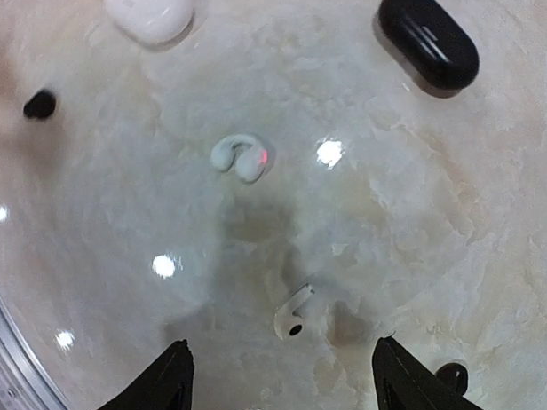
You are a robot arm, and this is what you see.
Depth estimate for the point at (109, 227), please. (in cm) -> around 16.3 cm
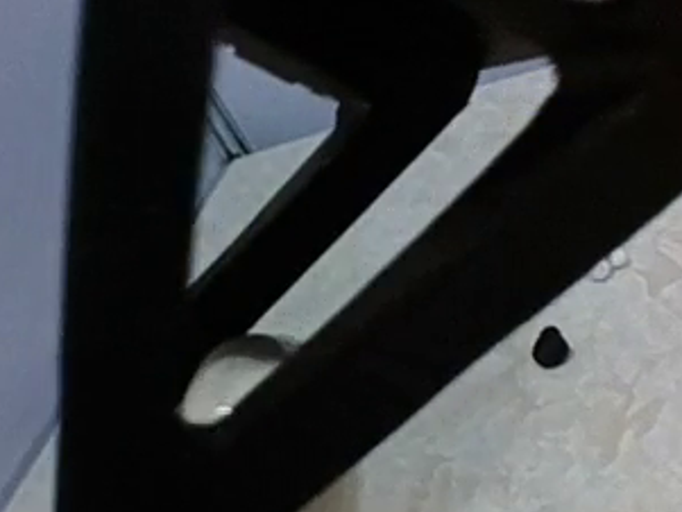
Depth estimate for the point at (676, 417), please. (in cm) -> around 37.9 cm
